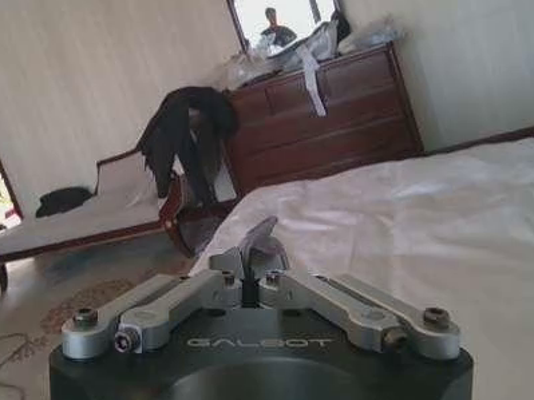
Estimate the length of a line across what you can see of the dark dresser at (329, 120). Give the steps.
Real span ≈ 112.6 cm
Edge pixels: (226, 149), (408, 98)
Span in pixels = √((408 − 226)² + (149 − 98)²) = 189 px
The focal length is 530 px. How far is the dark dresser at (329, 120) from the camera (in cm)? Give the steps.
Depth = focal length × real span / span in pixels = 530 × 112.6 / 189 = 315.8 cm
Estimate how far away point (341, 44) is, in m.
3.063
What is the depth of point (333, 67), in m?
3.000
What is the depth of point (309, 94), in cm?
303.8
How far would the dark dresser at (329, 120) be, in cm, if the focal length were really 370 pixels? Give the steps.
Depth = focal length × real span / span in pixels = 370 × 112.6 / 189 = 220.4 cm
